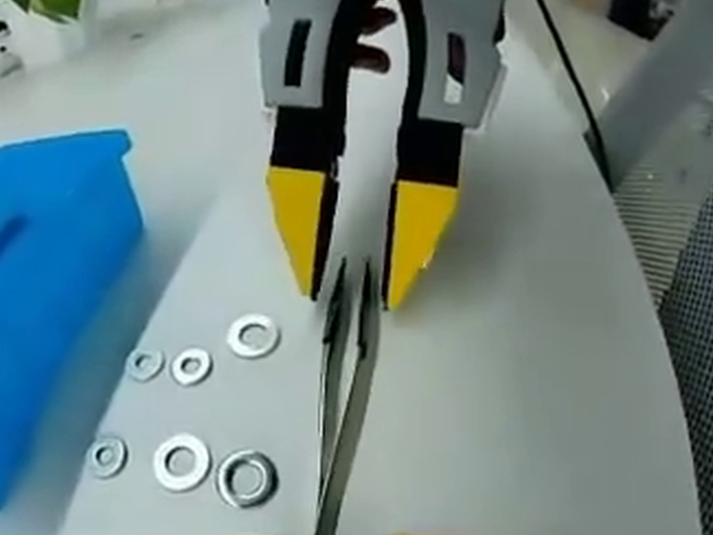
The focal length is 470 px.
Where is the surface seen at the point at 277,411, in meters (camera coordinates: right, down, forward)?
(-0.026, 0.047, 0.147)

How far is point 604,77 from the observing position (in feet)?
8.025

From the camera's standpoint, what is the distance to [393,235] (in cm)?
15.6

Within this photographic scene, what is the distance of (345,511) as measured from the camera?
123 mm

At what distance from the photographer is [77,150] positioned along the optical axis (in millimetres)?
186

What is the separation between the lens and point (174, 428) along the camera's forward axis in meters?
0.141

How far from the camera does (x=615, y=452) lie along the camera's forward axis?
133 millimetres

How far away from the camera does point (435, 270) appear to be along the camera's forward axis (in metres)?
0.194

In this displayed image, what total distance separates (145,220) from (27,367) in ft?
0.351

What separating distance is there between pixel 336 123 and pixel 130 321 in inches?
4.45

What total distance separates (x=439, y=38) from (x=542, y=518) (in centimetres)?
15.9

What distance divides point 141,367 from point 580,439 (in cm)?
16.1

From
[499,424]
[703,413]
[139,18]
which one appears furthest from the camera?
[139,18]

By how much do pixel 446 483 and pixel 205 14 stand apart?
65.6 centimetres

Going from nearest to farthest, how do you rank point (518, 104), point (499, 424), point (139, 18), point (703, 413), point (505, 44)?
1. point (499, 424)
2. point (703, 413)
3. point (518, 104)
4. point (505, 44)
5. point (139, 18)

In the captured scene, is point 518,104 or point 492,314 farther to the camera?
point 518,104

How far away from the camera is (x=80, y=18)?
45.7cm

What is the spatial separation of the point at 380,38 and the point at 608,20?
4968 mm

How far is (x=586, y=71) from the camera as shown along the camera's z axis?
8.151ft

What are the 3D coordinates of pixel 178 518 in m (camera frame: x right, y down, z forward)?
(-0.054, 0.075, 0.118)

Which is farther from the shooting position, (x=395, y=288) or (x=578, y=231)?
(x=578, y=231)

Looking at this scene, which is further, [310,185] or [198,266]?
[198,266]

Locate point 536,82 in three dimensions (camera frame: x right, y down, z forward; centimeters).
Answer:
(15.7, -16.6, 36.3)
